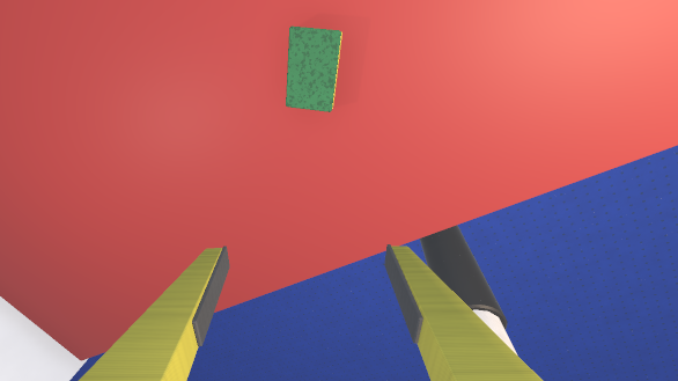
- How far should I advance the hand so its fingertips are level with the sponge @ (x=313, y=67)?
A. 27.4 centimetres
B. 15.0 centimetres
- A
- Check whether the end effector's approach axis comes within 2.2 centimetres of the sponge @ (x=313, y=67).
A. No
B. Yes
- A
